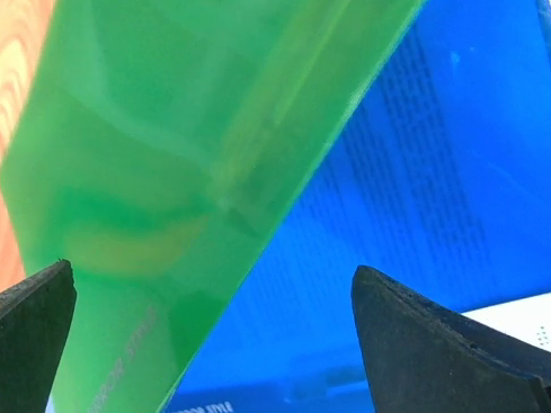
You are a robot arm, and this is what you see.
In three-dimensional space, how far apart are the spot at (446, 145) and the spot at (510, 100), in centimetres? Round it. Straight line: 3 centimetres.
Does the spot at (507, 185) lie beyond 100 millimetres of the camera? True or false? true
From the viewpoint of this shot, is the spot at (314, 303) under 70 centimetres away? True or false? true
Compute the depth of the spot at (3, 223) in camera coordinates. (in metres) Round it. Approximately 0.34 metres.
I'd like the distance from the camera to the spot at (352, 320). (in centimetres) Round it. Close to 30 centimetres.
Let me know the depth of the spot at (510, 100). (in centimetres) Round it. It's about 25 centimetres away.
